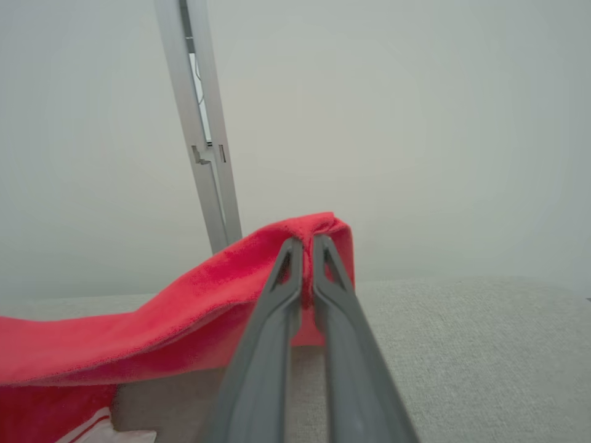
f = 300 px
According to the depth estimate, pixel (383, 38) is 50.2 cm from the camera.
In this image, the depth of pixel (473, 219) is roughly 65.2 cm.
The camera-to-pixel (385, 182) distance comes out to 61.5 cm.
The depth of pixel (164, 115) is 55.7 cm.
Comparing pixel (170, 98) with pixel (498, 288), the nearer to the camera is pixel (498, 288).
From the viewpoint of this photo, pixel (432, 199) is 63.1 cm away.
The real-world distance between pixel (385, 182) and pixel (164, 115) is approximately 44.4 cm.
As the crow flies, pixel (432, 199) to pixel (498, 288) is 27.3 cm.
